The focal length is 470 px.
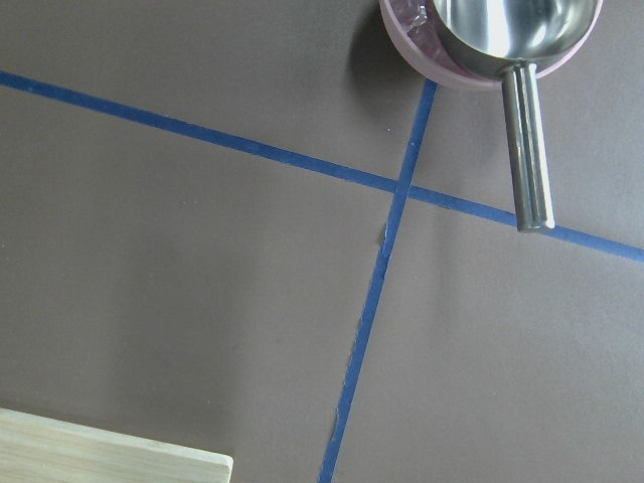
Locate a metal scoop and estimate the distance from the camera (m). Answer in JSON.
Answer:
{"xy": [494, 31], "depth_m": 0.279}

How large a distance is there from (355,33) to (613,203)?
24.6 centimetres

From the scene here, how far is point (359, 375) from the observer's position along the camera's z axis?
1.184 ft

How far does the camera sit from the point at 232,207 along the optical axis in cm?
35.4

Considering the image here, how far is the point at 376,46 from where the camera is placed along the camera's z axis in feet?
1.184

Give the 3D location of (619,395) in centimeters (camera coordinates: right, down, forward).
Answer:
(24.0, 12.6, 37.5)

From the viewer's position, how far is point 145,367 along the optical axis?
0.351 m

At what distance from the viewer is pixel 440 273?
0.365 metres

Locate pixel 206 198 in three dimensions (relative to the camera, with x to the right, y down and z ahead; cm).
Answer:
(-8.8, -3.1, 35.3)

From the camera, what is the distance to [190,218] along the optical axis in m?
0.352

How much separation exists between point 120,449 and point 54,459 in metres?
0.047

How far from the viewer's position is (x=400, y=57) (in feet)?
1.187

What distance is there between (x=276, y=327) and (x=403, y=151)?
0.168 metres

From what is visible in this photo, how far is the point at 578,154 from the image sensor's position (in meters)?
0.372

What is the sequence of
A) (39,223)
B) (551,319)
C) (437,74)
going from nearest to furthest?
(437,74) → (39,223) → (551,319)

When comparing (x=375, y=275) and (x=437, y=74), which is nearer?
(x=437, y=74)

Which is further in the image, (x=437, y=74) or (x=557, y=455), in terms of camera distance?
(x=557, y=455)

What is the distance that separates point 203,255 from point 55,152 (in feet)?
0.436
